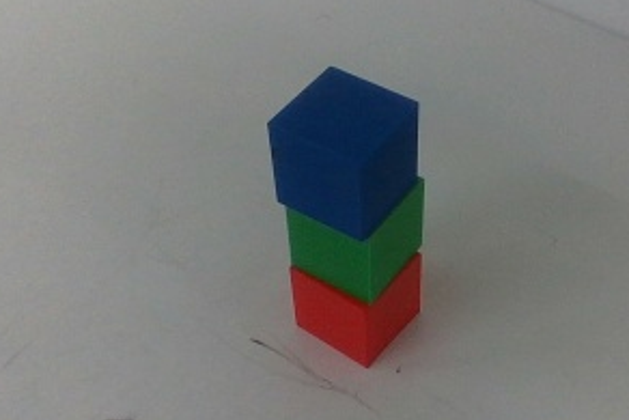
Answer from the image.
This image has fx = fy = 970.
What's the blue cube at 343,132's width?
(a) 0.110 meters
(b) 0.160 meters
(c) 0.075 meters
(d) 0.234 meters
(c)
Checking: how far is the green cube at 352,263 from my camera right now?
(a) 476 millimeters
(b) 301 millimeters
(a)
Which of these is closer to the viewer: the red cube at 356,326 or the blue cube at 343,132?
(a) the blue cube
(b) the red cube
(a)
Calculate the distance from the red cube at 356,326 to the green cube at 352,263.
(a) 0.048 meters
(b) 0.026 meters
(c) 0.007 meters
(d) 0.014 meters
(a)
